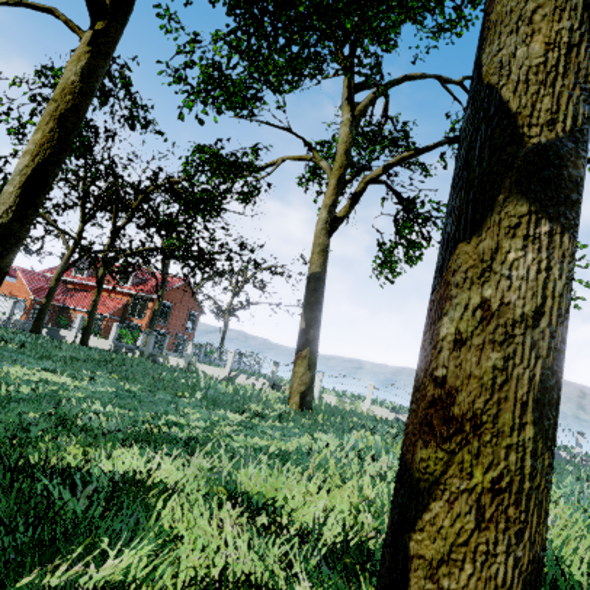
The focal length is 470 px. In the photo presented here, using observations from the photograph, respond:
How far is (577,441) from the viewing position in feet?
81.7

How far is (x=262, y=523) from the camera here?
6000 mm

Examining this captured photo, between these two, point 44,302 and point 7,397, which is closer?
point 7,397

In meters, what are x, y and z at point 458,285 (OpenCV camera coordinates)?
(1.01, -0.06, 2.77)

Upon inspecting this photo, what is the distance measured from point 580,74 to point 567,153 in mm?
524

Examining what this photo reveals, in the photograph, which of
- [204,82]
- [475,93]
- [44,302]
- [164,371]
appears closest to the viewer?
[475,93]

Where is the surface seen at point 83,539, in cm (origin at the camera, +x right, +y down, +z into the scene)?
(-187, 220, 441)

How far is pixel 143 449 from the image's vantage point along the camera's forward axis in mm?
8669

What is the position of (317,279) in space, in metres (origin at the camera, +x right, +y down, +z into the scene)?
(1.18, -0.74, 22.41)

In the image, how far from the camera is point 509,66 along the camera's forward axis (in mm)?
2803

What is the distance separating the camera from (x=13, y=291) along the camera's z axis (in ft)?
162

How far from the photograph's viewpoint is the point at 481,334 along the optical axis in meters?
2.64

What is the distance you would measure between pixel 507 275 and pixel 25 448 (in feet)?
24.1

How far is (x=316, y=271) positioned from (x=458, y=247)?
1969cm

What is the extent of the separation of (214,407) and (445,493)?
53.5ft

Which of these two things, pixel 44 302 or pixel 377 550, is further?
pixel 44 302

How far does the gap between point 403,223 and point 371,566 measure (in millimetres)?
23249

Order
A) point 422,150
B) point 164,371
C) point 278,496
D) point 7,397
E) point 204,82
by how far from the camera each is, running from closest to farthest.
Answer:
point 278,496 → point 7,397 → point 204,82 → point 422,150 → point 164,371

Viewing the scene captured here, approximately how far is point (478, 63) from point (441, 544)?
312 cm

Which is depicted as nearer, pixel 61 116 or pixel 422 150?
pixel 61 116

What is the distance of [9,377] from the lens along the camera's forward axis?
14.0 metres

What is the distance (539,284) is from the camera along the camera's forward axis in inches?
103

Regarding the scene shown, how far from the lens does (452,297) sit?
278 centimetres
